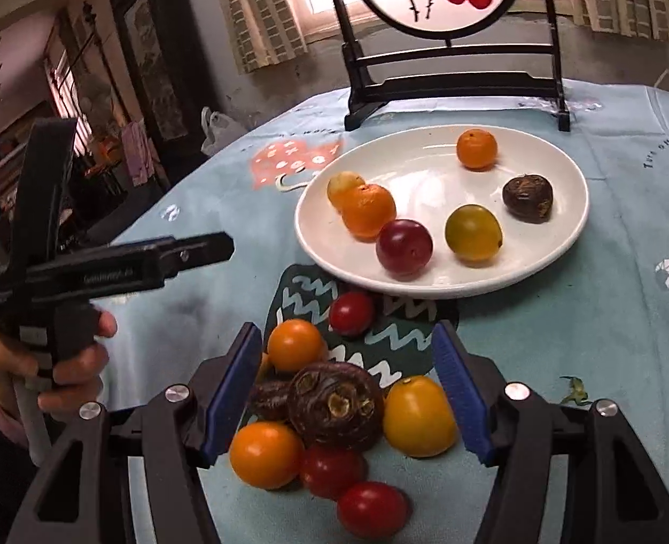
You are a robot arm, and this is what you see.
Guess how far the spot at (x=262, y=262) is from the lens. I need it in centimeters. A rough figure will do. 31
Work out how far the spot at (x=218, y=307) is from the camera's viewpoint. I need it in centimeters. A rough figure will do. 28
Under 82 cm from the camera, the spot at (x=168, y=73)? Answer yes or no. no
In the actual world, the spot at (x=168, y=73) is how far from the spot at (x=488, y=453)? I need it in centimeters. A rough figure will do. 184
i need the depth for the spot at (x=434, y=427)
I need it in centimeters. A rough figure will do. 13
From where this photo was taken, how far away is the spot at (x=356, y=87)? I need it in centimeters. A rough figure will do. 51
